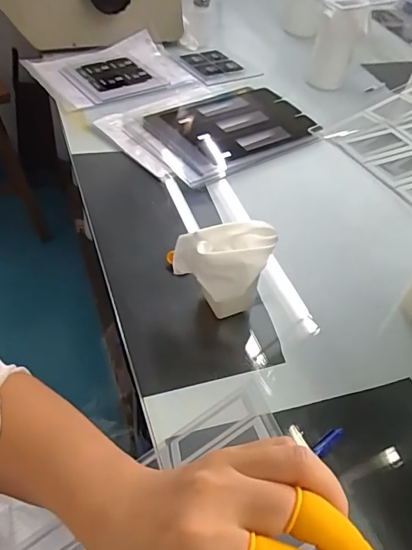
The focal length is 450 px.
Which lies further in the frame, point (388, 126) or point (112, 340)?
point (112, 340)

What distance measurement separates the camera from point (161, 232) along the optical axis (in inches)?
37.63

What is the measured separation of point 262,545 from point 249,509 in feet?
0.048

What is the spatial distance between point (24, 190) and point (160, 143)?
1.224 meters

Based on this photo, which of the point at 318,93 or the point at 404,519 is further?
the point at 318,93

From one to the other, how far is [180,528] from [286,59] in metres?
1.332

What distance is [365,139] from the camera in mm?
488

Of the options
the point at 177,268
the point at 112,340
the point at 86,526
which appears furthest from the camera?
the point at 112,340

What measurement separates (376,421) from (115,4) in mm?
1104

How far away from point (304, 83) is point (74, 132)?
65.7cm

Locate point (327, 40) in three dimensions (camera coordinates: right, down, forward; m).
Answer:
(0.297, -0.573, 1.113)

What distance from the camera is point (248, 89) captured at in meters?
1.085

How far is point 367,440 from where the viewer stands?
76.6 centimetres

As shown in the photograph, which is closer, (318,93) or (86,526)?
(86,526)

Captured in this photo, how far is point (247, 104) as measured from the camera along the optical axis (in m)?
0.992

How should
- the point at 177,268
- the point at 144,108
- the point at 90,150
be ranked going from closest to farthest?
the point at 177,268 → the point at 90,150 → the point at 144,108

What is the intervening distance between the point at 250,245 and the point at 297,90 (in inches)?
33.48

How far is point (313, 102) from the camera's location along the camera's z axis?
1195mm

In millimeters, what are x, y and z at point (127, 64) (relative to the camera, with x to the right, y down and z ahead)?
(-192, -518, 1132)

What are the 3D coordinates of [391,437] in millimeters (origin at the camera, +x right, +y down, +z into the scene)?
(314, 274, 751)

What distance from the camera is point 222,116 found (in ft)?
3.193

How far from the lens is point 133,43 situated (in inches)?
45.58

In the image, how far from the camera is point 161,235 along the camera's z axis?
0.964 m
